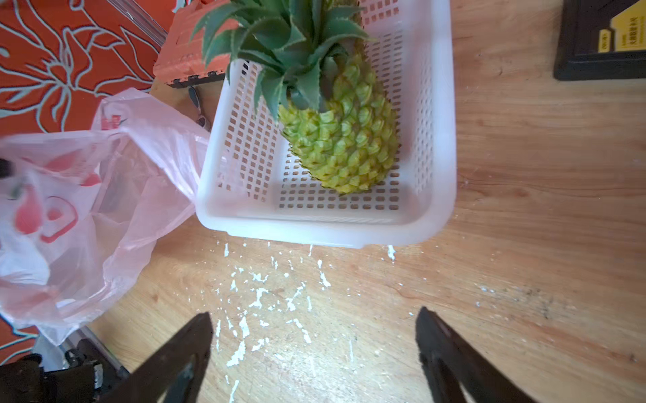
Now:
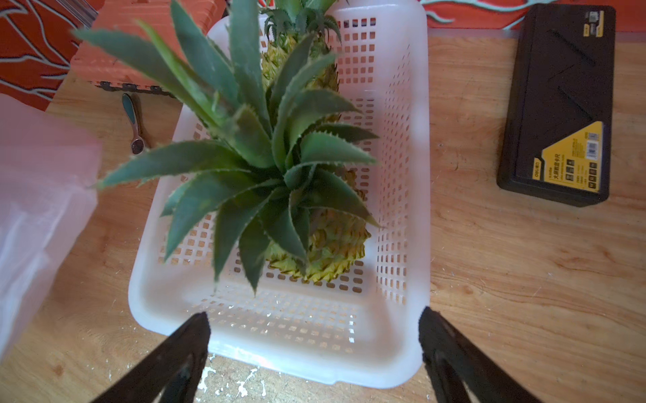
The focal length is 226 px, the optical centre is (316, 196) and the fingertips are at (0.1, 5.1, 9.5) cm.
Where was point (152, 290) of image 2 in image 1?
[214, 204]
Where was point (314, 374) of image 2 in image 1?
[345, 242]
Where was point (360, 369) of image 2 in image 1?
[386, 232]
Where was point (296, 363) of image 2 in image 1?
[329, 235]
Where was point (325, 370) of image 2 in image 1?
[354, 237]
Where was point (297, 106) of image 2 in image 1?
out of view
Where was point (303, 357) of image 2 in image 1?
[334, 230]
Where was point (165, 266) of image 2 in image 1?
[223, 190]
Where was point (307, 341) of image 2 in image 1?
[339, 223]
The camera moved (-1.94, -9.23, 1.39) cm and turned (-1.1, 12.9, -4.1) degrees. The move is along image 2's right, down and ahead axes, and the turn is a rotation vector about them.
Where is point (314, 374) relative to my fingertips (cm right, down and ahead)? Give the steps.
In image 1: (345, 242)
Lens distortion: small
Corrected for the turn = (345, 242) rotated by (1.1, -12.9, 4.1) degrees = (291, 238)
Parallax in y = 238 - 374 = -136 px
Pixels from centre = 238 - 196 = 42 px
Depth = (focal length × move down - pixels from centre × move ahead) / parallax = (226 × (-9.23) - 42 × 1.39) / (-136) = (-2085.98 - 58.38) / (-136) = -2144.36 / (-136) = 15.8 cm
Right of the camera ≈ -0.1 cm
Down from the camera ≈ 11.7 cm
From the fingertips = (right, down, depth) - fingertips = (-0.1, 11.7, 15.8) - (0.1, 5.1, 9.5) = (-0.2, 6.6, 6.3) cm
Would the fingertips close on that exact spot? no
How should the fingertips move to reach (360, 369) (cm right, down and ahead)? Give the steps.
In image 1: (386, 232)
Lens distortion: small
Corrected for the turn = (386, 232) rotated by (1.1, -12.9, 4.1) degrees = (331, 229)
Parallax in y = 229 - 369 = -140 px
Pixels from centre = 229 - 196 = 33 px
Depth = (focal length × move down - pixels from centre × move ahead) / parallax = (226 × (-9.23) - 33 × 1.39) / (-140) = (-2085.98 - 45.87) / (-140) = -2131.85 / (-140) = 15.2 cm
Right of the camera ≈ 3.0 cm
Down from the camera ≈ 10.9 cm
From the fingertips = (right, down, depth) - fingertips = (3.0, 10.9, 15.2) - (0.1, 5.1, 9.5) = (2.9, 5.8, 5.7) cm
Would the fingertips close on that exact spot? no
